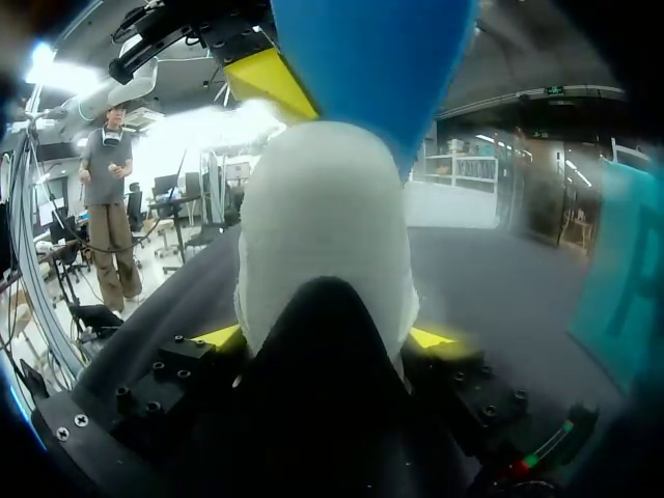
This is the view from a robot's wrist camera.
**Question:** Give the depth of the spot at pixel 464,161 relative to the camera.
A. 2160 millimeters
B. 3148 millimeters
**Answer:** B.

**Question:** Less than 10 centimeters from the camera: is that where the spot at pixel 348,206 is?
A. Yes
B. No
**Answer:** A.

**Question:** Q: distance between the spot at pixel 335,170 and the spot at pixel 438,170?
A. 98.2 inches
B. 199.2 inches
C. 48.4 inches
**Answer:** B.

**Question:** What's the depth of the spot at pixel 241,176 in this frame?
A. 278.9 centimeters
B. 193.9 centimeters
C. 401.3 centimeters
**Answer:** C.

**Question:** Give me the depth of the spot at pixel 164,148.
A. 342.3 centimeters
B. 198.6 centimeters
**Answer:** A.

